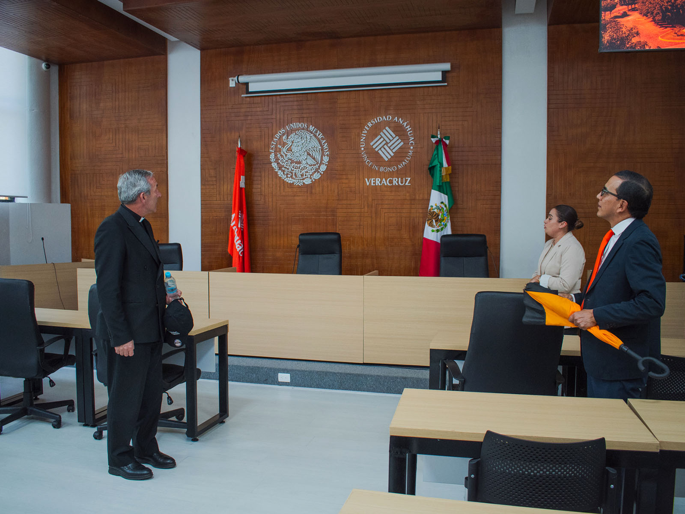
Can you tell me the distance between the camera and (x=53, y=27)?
5.42 m

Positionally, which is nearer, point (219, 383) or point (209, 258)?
point (219, 383)

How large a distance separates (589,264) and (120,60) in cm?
623

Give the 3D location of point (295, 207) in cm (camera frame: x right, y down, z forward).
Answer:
(-57, -60, 613)

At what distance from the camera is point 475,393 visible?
1.98 meters

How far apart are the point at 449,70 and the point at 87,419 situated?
477cm

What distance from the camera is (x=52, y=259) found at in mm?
6155

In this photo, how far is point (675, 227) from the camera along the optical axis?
17.4 ft

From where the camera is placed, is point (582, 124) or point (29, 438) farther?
point (582, 124)

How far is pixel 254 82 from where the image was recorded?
6.07 meters

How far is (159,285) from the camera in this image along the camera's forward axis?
2.75m

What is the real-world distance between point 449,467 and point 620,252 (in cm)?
108

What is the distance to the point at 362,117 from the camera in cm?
588

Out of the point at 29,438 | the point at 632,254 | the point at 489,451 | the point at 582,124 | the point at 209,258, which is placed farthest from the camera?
the point at 209,258

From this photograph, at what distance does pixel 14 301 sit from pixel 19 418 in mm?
910

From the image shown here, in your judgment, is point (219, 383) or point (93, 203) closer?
point (219, 383)

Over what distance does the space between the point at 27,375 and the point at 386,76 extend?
14.7 ft

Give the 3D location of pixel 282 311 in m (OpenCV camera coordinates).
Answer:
(-0.53, 0.48, 4.47)

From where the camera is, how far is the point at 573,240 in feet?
11.9

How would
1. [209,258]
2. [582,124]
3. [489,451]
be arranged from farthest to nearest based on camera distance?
[209,258] > [582,124] > [489,451]

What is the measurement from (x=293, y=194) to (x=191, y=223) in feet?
4.66

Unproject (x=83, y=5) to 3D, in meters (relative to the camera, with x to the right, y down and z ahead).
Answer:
(-2.62, -2.54, 5.12)

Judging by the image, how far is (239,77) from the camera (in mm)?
6066
